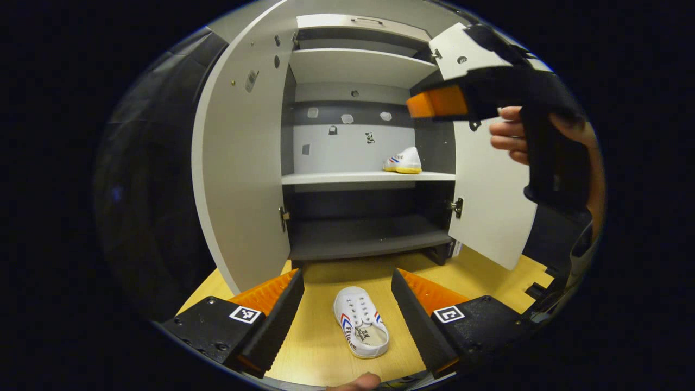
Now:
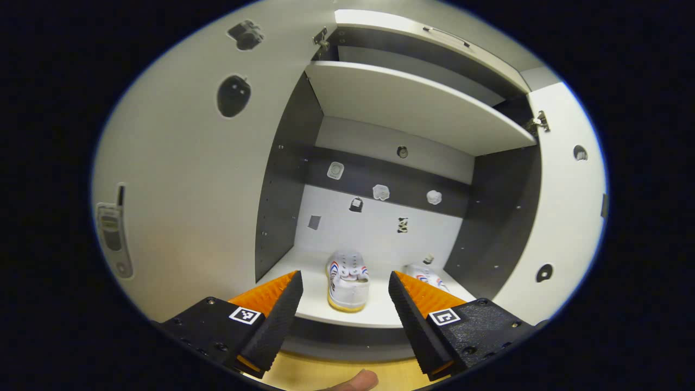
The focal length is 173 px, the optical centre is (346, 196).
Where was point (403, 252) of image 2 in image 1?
[376, 155]
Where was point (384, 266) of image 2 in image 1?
[366, 169]
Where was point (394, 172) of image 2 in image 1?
[353, 106]
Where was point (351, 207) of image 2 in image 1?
[329, 132]
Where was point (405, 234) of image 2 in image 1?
[374, 144]
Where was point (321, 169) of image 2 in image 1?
[303, 113]
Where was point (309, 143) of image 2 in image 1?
[291, 100]
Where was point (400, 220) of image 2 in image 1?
[367, 134]
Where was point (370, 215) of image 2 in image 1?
[344, 135]
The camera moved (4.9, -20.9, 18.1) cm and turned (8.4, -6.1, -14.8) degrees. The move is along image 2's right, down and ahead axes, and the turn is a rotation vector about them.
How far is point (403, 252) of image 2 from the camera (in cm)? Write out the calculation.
Same point in image 1: (376, 155)
Lens distortion: too large to triangulate
Estimated depth ≈ 46.3 cm
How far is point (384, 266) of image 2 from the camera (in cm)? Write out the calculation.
Same point in image 1: (366, 169)
Lens distortion: too large to triangulate
Estimated depth ≈ 45.3 cm
